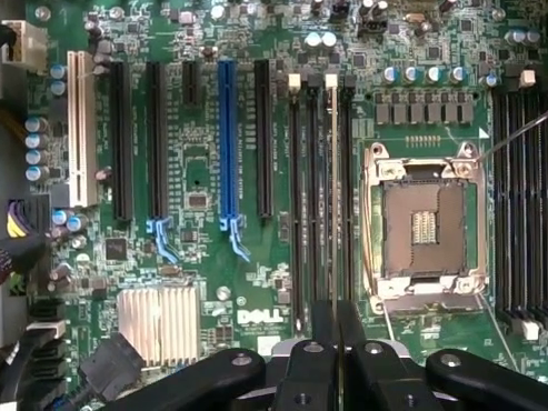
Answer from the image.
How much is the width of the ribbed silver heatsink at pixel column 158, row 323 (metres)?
0.045 m

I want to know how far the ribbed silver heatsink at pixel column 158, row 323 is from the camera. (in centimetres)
I'd say 25.2 cm.

